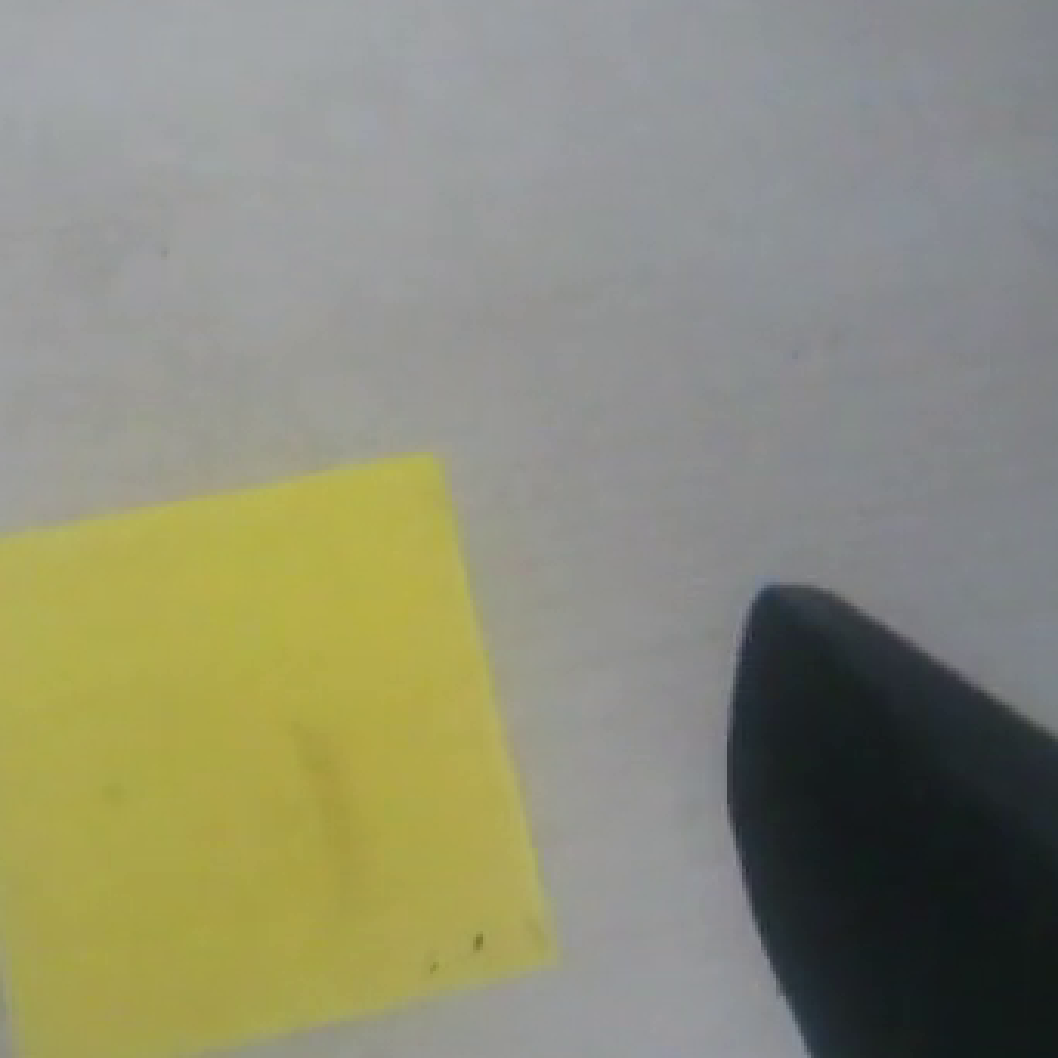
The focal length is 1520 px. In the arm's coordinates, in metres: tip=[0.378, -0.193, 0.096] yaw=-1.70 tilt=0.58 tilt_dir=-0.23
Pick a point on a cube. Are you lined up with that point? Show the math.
Cube: pixel (245, 765)
Going straight down, the gripper lands at: (314, 768)
Offset right in the image ≈ -0.008 m
Offset up in the image ≈ 0.001 m
Image right, in the arm's axes = (cos(yaw), sin(yaw)) = (cos(-1.70), sin(-1.70)) = (-0.129, -0.992)
Image up, in the arm's axes = (-sin(yaw), cos(yaw)) = (0.992, -0.129)
Move = offset right * image right + offset up * image up = -0.008 * (-0.129, -0.992) + 0.001 * (0.992, -0.129) = (0.002, 0.008) m
New position = tip + move = (0.378, -0.193) + (0.002, 0.008) = (0.380, -0.185) m
Distance to move = sqrt(0.002^2 + 0.008^2) = 0.008 m
Lined up (within 0.02 m)? 0.008 < 0.02, so yes
